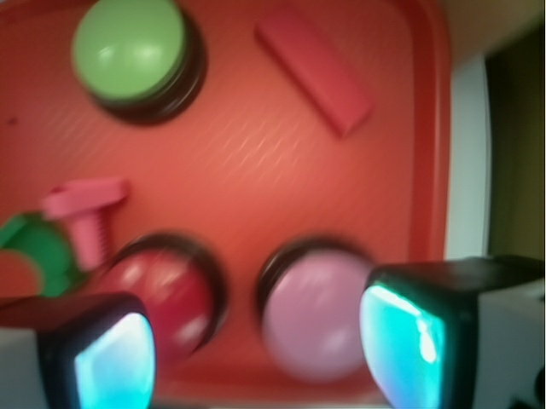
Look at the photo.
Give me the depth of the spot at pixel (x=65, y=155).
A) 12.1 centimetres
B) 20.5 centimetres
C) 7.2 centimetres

B)

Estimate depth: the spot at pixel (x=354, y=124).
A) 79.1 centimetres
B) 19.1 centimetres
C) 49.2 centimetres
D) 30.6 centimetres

B)

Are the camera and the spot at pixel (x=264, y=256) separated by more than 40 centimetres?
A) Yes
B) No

B)

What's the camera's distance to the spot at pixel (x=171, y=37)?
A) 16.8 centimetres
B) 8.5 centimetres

A)

